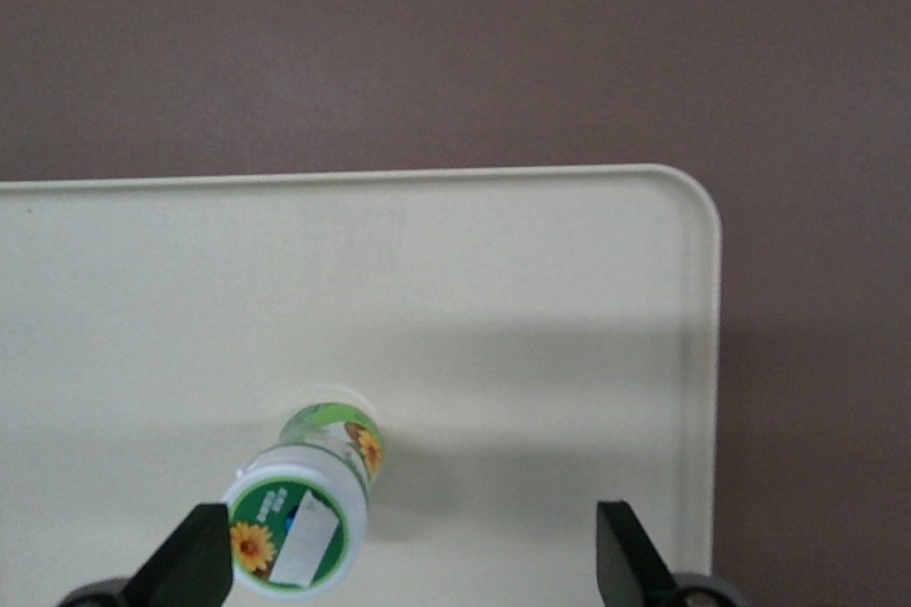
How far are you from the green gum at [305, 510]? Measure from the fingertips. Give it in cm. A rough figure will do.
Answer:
The gap is 9 centimetres.
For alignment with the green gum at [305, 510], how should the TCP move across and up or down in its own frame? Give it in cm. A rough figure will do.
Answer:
The gripper should go 5 centimetres left and 4 centimetres down.
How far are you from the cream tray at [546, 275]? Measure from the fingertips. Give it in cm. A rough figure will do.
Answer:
The gap is 17 centimetres.
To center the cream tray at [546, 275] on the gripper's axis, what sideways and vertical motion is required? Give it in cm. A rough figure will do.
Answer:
Move 5 centimetres right and 4 centimetres up.
